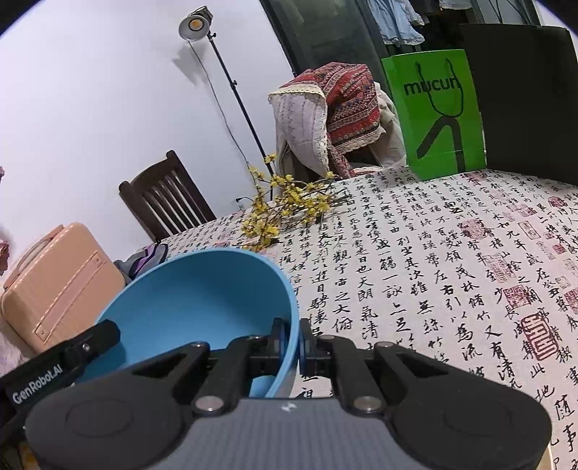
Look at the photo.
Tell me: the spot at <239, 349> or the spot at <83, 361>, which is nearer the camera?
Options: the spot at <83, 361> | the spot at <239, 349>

the spot at <239, 349>

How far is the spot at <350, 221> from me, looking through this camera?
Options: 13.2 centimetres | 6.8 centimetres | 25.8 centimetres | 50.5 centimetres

50.5 centimetres

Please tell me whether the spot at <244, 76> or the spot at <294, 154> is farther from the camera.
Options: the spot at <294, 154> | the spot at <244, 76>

the spot at <244, 76>

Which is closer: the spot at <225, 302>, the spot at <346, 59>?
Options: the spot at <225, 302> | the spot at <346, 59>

the spot at <225, 302>

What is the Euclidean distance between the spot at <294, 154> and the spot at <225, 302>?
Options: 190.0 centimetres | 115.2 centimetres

115.2 centimetres

